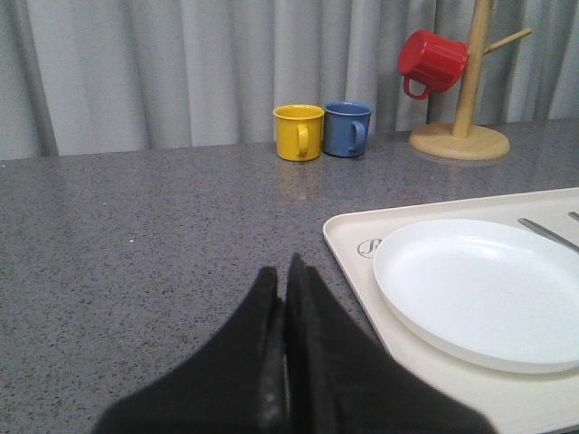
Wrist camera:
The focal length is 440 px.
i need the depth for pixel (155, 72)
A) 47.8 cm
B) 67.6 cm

B)

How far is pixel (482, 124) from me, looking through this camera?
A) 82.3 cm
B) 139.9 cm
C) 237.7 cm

A)

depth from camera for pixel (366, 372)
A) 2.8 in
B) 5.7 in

A)

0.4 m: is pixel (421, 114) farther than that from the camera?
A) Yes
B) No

A)

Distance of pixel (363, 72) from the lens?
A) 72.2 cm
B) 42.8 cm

A)

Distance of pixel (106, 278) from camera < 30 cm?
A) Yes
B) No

B)

